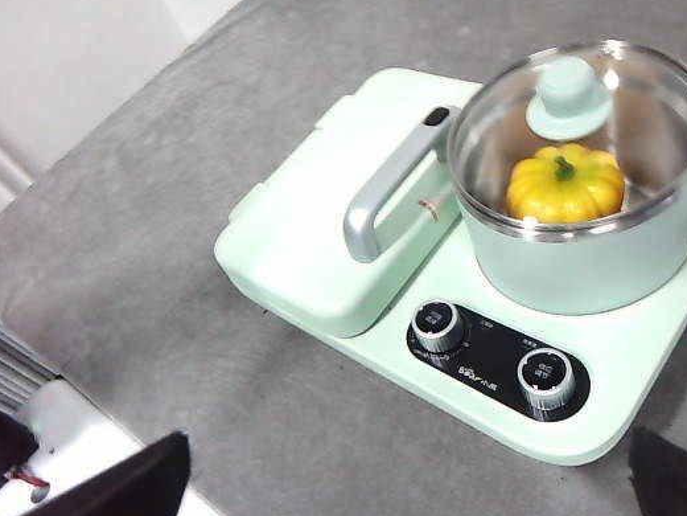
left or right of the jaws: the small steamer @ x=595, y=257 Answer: Right.
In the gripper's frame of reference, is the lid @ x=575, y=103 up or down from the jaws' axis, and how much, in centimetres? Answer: Up by 5.6 cm.
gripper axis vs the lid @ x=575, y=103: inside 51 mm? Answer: No.
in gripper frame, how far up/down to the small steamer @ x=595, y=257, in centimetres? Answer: Down by 2.8 cm.
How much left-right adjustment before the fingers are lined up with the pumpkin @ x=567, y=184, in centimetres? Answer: Right by 10.7 cm.
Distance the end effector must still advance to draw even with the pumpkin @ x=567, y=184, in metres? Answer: 0.299 m.
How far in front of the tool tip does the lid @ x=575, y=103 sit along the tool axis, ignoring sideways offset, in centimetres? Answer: 25.5 cm.
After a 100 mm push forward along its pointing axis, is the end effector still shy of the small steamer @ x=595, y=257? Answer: Yes.
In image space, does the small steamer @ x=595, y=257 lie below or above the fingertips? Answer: Above.
